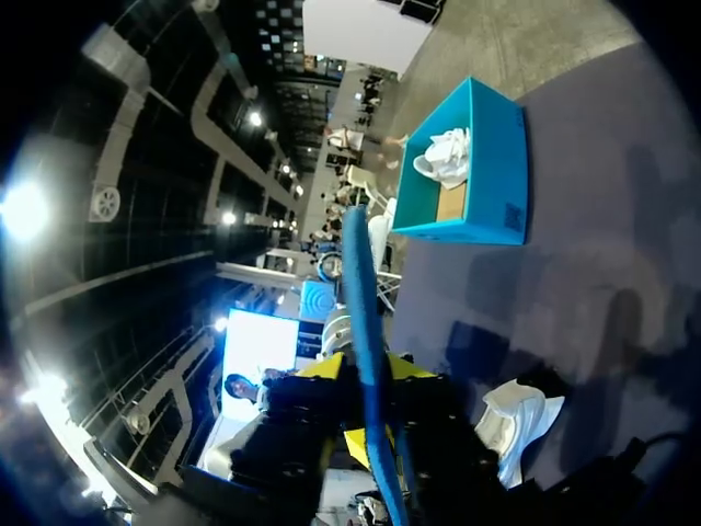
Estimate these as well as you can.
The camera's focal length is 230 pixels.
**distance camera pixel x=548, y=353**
0.24 meters.

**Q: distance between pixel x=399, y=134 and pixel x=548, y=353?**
4.80 meters.

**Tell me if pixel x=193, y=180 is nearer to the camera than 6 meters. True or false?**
True.

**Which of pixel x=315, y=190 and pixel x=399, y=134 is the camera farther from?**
Pixel x=315, y=190.

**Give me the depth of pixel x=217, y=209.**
4.90 meters.

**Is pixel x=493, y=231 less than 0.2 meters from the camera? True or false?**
False.

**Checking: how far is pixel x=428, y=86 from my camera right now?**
2.79 meters.

